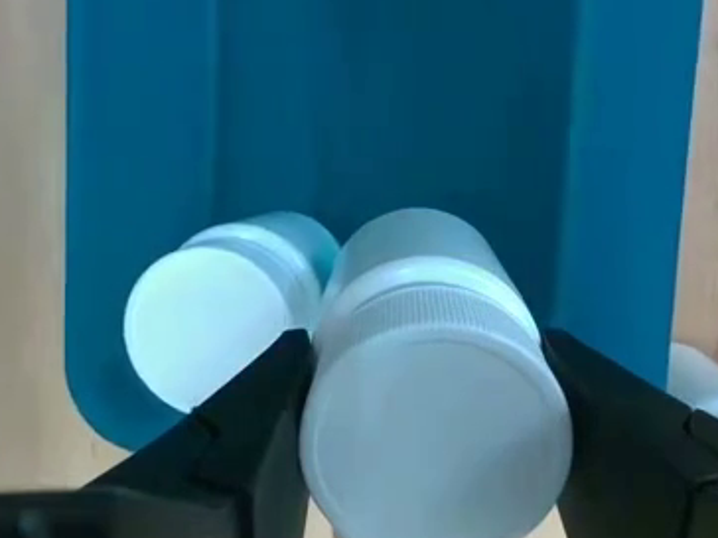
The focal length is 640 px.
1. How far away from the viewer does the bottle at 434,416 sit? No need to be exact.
The camera is 0.09 metres from the bottle at 434,416.
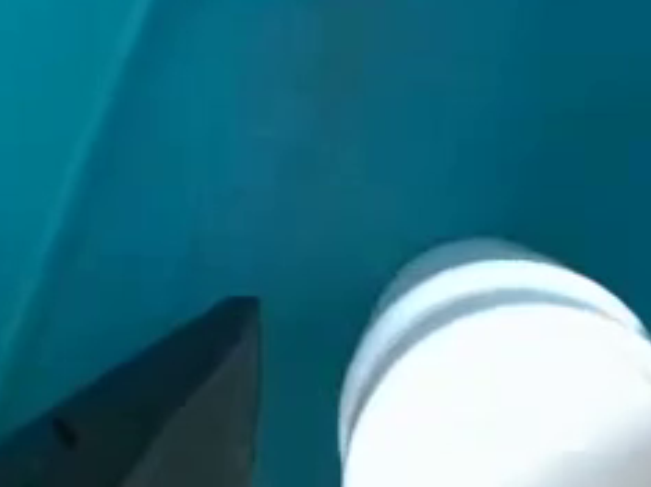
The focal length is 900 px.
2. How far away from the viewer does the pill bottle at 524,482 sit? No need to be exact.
The camera is 0.08 metres from the pill bottle at 524,482.
